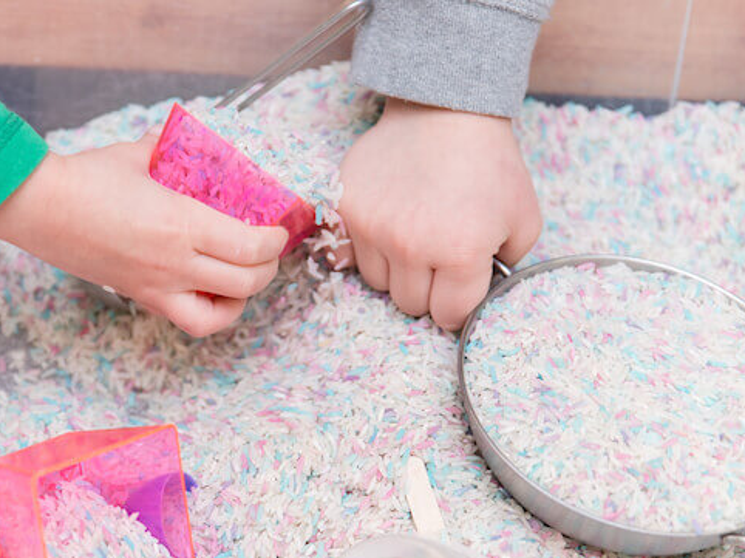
far object the spot at pixel (x=8, y=288) vs the metal strainer rim near (x=506, y=458): spot at pixel (x=8, y=288)
straight-line distance the metal strainer rim near (x=506, y=458) to the pink plastic scoop near (x=226, y=178) (metres): 0.151
estimated depth of the pink plastic scoop near (x=226, y=178) (metres): 0.715
distance camera to the spot at pixel (x=33, y=421) (metres): 0.781
the spot at pixel (x=390, y=280) camera distance (metres): 0.770
the spot at pixel (x=240, y=382) distance from lens (metres): 0.784
